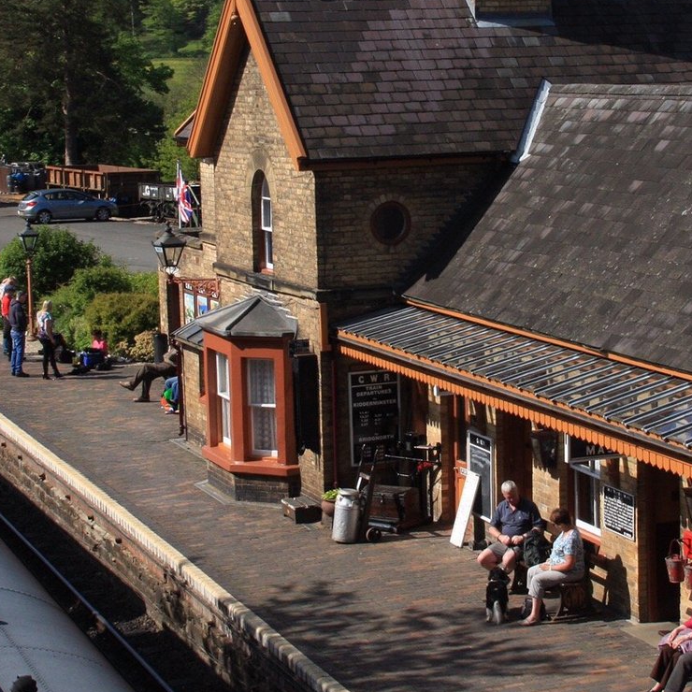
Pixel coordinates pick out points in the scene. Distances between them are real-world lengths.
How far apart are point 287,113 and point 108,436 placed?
693 cm

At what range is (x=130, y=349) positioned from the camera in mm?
28199

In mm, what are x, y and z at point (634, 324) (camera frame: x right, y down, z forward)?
(2597, -189, 13536)

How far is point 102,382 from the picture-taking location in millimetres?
26271

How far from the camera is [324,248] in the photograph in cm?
1737

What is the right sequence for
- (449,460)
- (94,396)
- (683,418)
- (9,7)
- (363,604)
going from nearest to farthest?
(683,418)
(363,604)
(449,460)
(94,396)
(9,7)

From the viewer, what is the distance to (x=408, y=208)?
17.6m

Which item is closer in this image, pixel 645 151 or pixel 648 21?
pixel 645 151

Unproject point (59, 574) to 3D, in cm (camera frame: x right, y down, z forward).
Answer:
(-319, 254, 1696)

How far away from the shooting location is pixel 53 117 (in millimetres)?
63747

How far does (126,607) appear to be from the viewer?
16360 millimetres

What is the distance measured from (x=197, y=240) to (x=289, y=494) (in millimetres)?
6635

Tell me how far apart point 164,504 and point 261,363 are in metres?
2.06

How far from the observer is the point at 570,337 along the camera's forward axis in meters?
14.2

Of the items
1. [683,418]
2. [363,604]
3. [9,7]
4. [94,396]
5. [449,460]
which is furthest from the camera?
[9,7]

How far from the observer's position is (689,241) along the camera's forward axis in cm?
1382

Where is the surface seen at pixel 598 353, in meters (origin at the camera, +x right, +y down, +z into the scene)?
(2.30, 0.06, 13.72)

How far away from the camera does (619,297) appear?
14.0 m

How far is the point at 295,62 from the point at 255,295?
3.02m

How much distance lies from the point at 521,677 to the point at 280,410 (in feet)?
21.5

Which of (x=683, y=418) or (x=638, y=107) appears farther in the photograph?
(x=638, y=107)

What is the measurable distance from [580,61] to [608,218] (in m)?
4.26

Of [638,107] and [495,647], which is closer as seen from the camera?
[495,647]
